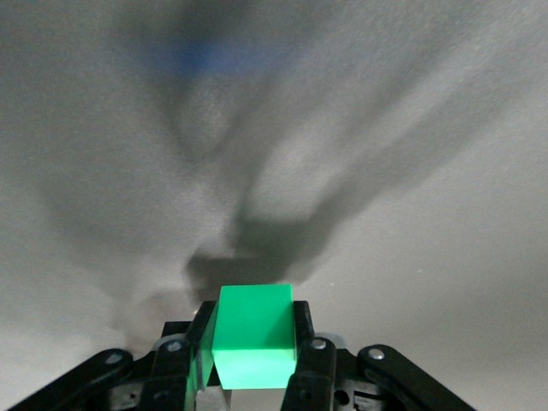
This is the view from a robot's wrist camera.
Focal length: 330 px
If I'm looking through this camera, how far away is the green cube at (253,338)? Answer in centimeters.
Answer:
13.2
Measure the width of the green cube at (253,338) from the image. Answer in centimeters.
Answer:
3.2
